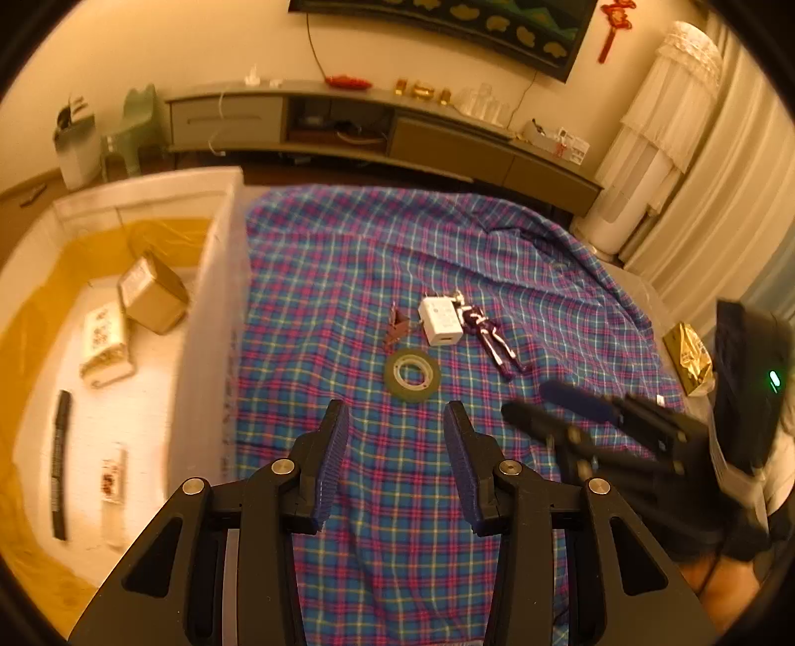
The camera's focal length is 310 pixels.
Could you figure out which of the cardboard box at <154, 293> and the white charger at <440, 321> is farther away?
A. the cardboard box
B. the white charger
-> B. the white charger
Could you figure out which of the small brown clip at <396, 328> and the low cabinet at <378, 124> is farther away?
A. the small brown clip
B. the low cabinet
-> B. the low cabinet
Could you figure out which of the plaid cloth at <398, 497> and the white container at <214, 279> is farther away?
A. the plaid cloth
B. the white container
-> A. the plaid cloth
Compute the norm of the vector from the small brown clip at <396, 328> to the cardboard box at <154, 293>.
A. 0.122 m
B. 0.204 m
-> B. 0.204 m
